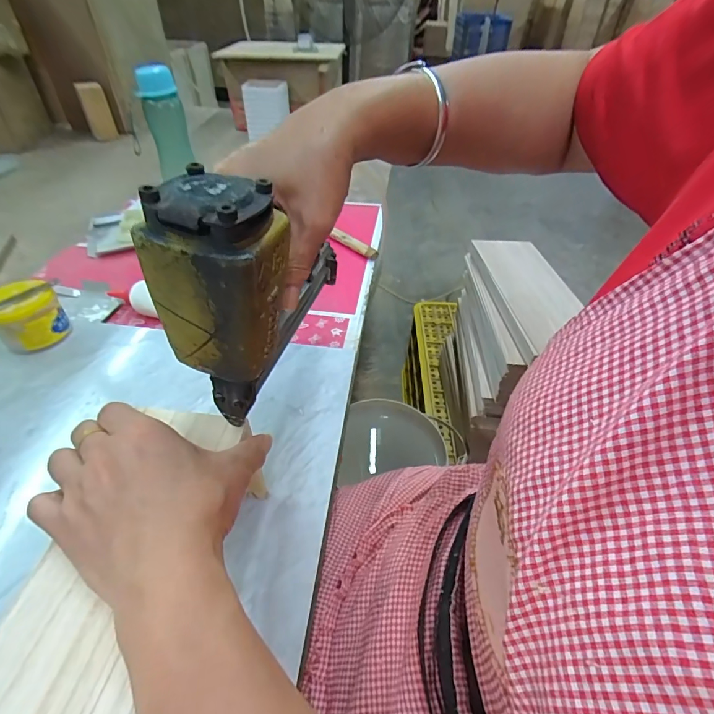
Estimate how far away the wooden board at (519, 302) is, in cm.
67.7
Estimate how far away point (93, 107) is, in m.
1.11
